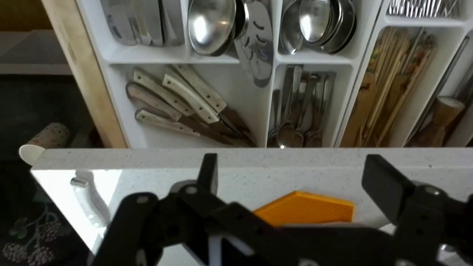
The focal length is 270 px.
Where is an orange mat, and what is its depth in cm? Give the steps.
Position in the image: (306, 209)
Endpoints: (255, 210), (353, 204)
Size in pixels = sqrt((353 - 255)^2 + (210 - 204)^2) = 98 px
Real size: about 14.7 cm
Distance from the camera = focal length * real size / size in pixels = 270 * 14.7 / 98 = 40.5 cm
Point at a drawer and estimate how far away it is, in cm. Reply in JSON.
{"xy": [79, 74], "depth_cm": 34.7}
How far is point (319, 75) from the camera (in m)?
0.428
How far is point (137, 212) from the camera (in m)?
0.099
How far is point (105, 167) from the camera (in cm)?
34.7
